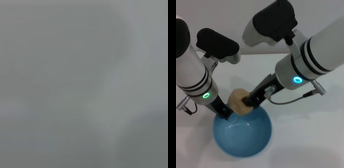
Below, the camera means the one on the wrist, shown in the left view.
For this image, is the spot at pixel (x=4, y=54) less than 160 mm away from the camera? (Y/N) N
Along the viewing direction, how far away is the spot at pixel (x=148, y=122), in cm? 27.1 cm
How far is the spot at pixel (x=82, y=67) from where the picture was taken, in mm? 279 mm
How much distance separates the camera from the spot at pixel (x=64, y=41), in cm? 28.3 cm
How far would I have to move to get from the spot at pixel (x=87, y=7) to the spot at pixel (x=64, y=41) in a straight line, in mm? 23 mm
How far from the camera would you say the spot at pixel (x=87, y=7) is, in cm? 28.9 cm
